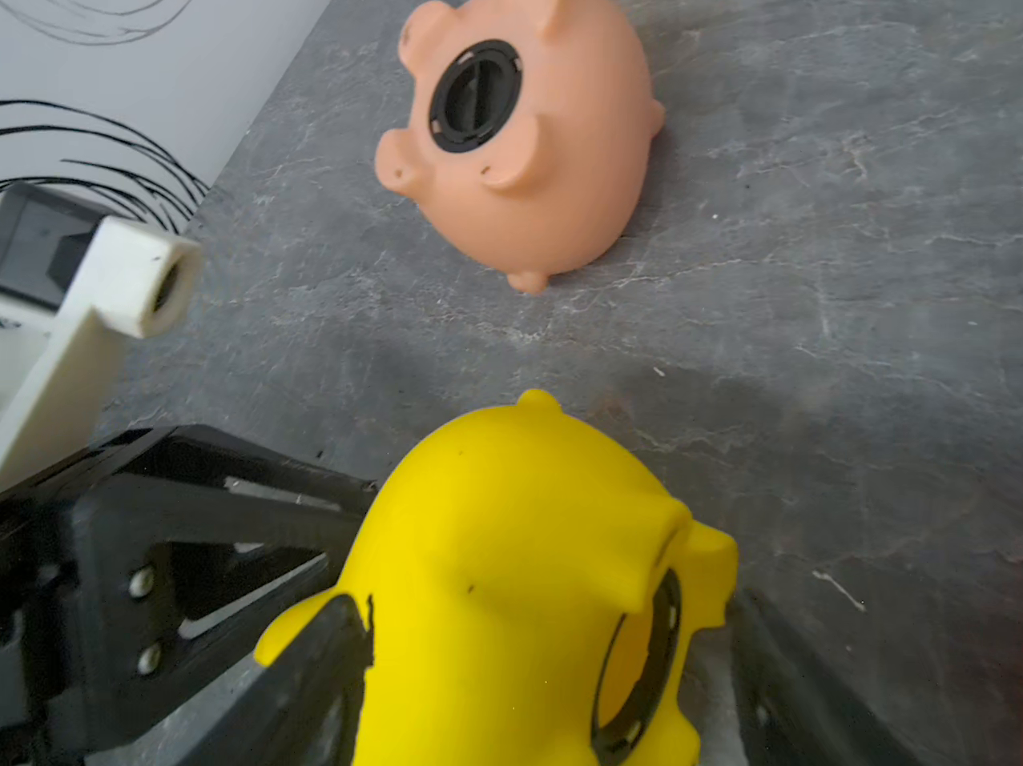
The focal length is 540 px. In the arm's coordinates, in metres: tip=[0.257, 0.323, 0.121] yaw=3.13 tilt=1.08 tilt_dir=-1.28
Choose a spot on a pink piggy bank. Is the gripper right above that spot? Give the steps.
Pink piggy bank: pixel (541, 150)
Spot straight below the gripper: (617, 626)
Error right in the picture ≈ -0.011 m
Error up in the picture ≈ 0.128 m
Picture right, in the arm's axes = (cos(yaw), sin(yaw)) = (cos(3.13), sin(3.13)) = (-1.000, 0.012)
Picture up, in the arm's axes = (-sin(yaw), cos(yaw)) = (-0.012, -1.000)
Move = error right * picture right + error up * picture up = -0.011 * (-1.000, 0.012) + 0.128 * (-0.012, -1.000) = (0.009, -0.128) m
Target = tip + move = (0.257, 0.323) + (0.009, -0.128) = (0.266, 0.195) m
Distance to move = sqrt(0.009^2 + (-0.128)^2) = 0.128 m
Lined up (within 0.02 m)? 0.128 >= 0.02, so no
